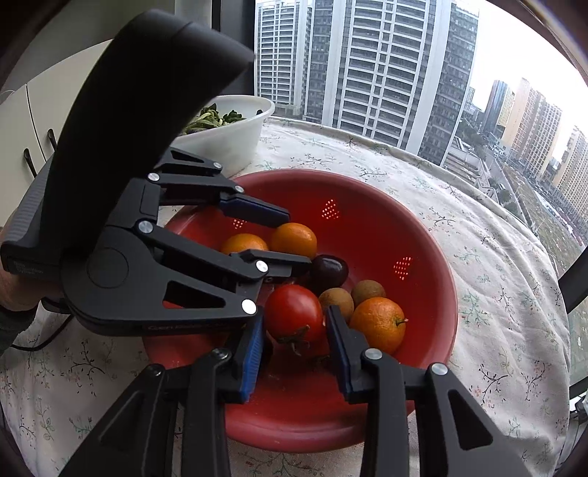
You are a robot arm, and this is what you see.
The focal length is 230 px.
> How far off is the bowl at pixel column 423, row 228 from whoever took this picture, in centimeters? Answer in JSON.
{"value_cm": 15.2}
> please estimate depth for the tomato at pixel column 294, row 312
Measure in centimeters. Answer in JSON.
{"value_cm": 10.8}
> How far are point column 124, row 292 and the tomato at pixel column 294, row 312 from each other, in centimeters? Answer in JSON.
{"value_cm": 7.7}
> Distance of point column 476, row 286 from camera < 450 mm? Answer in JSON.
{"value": true}
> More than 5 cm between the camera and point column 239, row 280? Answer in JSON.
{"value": true}
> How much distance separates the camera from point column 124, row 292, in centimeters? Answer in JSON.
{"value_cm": 6.2}
